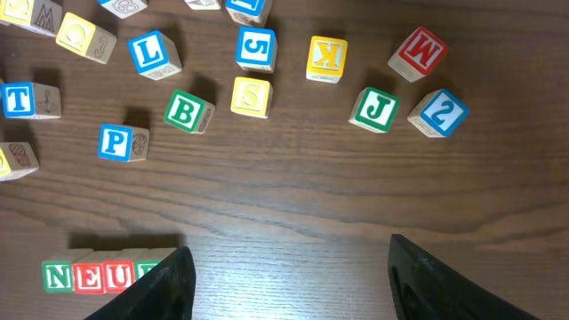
### Does the point at (298, 142) fall at a range of less than 100 mm from the camera? Write 1 for yes and 0 for no.
0

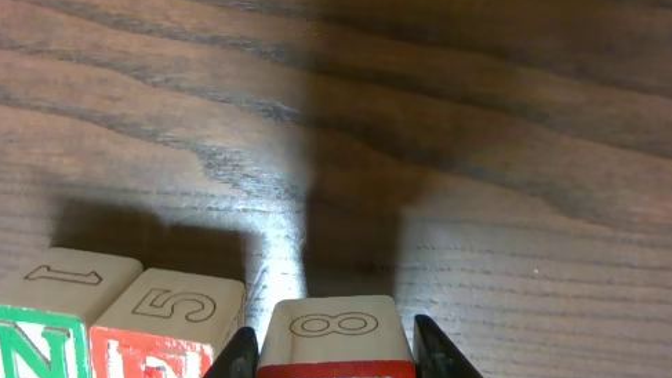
### Does the point at (385, 71) fall at a range of less than 60 mm from the camera? Write 1 for yes and 0 for no.
0

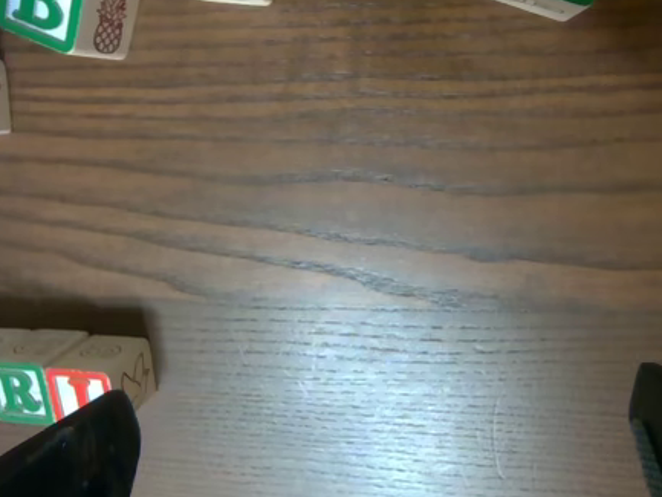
### Does the point at (535, 412) fall at a range of less than 340 mm from the camera? Write 1 for yes and 0 for no.
1

